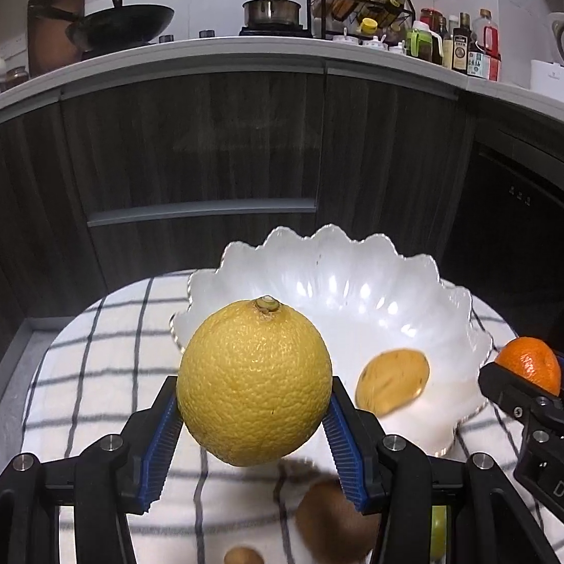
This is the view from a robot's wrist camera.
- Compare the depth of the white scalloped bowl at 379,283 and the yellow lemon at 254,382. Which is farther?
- the white scalloped bowl
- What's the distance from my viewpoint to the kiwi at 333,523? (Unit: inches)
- ~5.9 in
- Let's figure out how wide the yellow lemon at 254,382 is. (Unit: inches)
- ~1.8 in
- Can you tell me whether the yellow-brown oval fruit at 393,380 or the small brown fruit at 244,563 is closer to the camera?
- the small brown fruit
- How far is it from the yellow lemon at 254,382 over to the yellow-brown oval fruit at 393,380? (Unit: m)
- ~0.201 m
